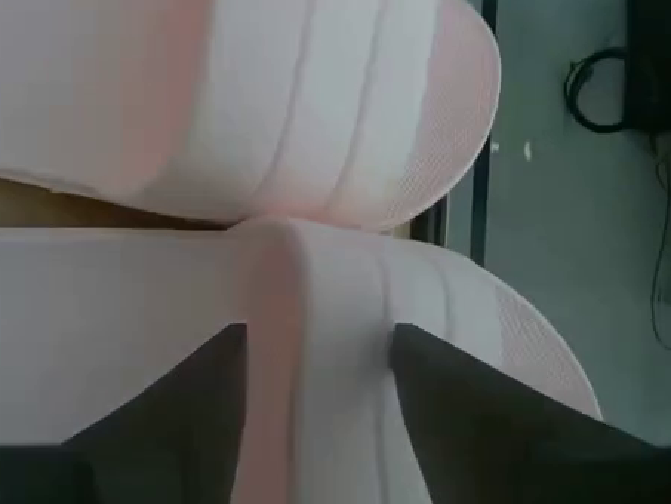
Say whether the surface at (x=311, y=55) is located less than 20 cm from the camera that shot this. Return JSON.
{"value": true}
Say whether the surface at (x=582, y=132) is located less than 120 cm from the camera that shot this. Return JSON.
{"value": false}
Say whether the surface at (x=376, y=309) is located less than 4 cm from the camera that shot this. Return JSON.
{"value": false}
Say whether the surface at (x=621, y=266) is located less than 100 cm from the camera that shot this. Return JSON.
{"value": false}
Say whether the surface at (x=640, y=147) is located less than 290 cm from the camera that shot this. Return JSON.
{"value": true}
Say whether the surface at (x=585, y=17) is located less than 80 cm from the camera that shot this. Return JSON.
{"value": false}
